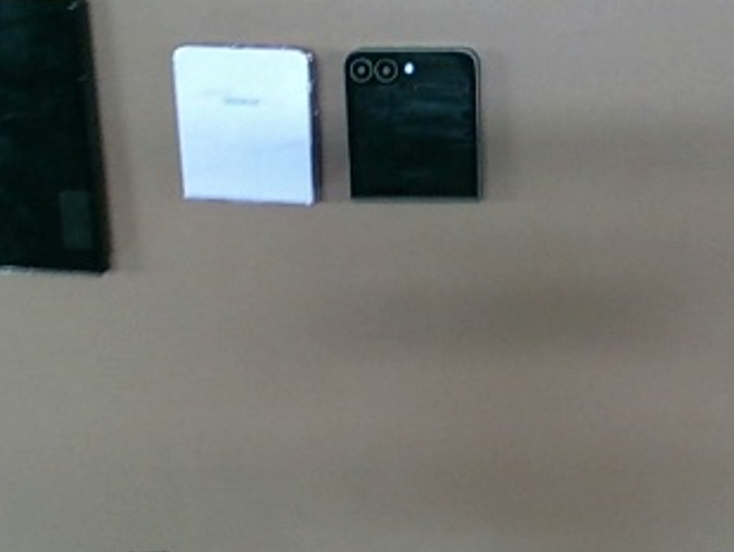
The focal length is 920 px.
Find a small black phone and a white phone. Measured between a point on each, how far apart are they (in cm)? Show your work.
Small black phone: pixel (415, 122), depth ≈ 50.7 cm
White phone: pixel (245, 122), depth ≈ 49.9 cm
Gap across the image ≈ 9.2 cm
Depth gap = 50.7 - 49.9 = 0.8 cm
Straight-line distance = √(gap across the image² + depth gap²) = √(9.2² + 0.8²) = 9.2 cm
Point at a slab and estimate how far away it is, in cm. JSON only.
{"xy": [31, 133], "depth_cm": 51.2}
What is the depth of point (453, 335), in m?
0.546
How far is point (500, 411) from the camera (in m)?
0.560
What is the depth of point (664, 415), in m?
0.555
